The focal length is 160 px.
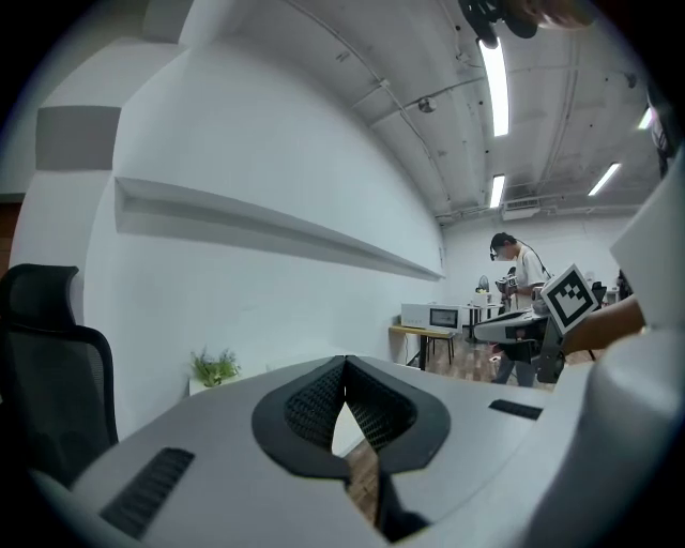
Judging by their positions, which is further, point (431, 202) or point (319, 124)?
point (431, 202)

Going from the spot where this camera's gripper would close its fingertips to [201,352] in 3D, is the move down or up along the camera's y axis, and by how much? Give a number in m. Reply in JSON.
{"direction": "down", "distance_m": 0.272}

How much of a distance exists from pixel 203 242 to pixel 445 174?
398.1 centimetres

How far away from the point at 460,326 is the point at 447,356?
1595 mm

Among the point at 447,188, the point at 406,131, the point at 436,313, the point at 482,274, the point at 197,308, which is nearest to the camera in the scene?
the point at 197,308

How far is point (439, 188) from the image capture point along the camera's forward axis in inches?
115.96

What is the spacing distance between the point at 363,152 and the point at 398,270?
1.422m

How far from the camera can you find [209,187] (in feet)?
1.504

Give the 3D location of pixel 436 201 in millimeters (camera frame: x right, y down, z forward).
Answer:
(2278, -1770, 3431)

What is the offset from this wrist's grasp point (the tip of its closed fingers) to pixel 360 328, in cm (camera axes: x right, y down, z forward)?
(13.6, 39.9, 119.3)

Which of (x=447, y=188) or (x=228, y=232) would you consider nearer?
(x=228, y=232)

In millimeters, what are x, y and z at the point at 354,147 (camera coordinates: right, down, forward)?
(110, -1171, 1260)

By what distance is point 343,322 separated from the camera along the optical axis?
1.161m

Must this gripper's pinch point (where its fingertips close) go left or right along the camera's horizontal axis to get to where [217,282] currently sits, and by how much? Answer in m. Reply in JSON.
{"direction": "left", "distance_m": 0.553}

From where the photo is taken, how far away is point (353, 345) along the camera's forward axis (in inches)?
48.20

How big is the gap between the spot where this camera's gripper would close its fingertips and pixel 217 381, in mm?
697

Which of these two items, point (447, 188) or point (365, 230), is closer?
point (365, 230)

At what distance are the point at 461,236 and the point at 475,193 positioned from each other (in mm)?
1482

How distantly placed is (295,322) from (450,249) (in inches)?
205.30

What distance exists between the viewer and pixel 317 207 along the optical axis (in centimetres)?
86.0

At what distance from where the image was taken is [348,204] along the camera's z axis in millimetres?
1080

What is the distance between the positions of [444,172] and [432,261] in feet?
6.132

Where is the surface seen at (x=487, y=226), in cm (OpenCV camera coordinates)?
(437.2, -144.4, 380.9)

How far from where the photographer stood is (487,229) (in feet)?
12.487

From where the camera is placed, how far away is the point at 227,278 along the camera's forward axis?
634 mm

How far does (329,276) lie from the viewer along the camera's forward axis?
1103mm

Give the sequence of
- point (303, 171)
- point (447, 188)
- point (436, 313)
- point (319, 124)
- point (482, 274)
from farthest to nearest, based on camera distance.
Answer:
point (482, 274) → point (447, 188) → point (436, 313) → point (319, 124) → point (303, 171)
